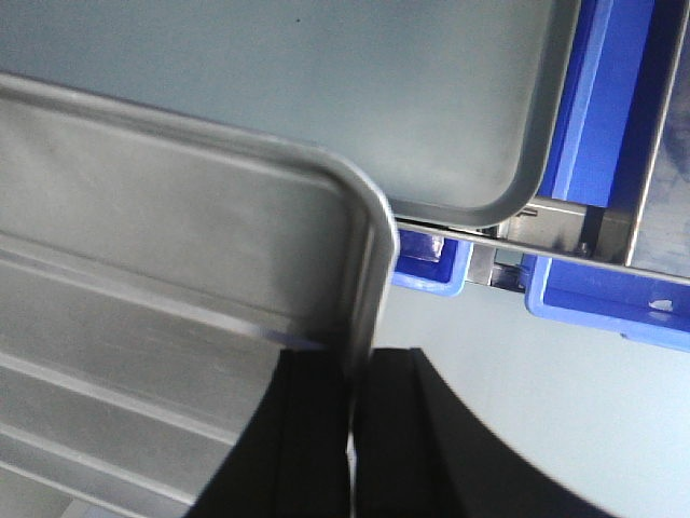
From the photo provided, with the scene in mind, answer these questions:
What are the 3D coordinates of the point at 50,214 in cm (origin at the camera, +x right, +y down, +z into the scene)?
(-8.2, -0.8, 15.0)

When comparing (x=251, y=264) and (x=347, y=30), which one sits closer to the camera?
(x=251, y=264)

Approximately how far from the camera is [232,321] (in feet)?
0.475

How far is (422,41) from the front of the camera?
0.275 meters

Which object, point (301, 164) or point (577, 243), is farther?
point (577, 243)

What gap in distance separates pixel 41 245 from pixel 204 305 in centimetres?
5.3

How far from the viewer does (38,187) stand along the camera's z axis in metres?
0.147

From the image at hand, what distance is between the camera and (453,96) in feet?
0.909

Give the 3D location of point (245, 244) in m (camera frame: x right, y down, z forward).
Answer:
(-0.026, 0.001, 0.137)

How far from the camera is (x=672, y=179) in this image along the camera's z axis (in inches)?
10.17

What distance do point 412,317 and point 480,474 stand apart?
102.2 cm

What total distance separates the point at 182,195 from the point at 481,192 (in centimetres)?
18.3

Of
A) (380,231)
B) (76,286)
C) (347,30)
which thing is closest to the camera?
(380,231)

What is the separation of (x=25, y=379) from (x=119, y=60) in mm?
181

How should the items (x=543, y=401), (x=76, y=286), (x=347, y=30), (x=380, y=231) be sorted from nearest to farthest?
(x=380, y=231), (x=76, y=286), (x=347, y=30), (x=543, y=401)

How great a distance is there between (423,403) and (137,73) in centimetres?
26.2

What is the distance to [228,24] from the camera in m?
0.280

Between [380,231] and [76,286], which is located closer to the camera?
[380,231]

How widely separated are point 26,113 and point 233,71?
15.6 centimetres

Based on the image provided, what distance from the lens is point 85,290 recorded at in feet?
0.517

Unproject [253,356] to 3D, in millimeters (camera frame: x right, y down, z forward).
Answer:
(-24, 31, 144)

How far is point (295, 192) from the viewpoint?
12.8cm

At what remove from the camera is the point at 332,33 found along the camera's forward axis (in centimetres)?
27.7
